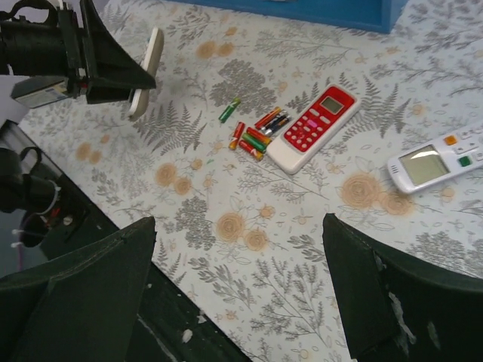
Measured against the claw, the red-and-white remote lies right.
The left-right offset of the remote control at column 453, row 154 with respect to the end effector is 22.3 centimetres to the right.
Measured left/right from the fingertips, the orange-red battery at column 244, row 145 sits 0.4 centimetres to the right.
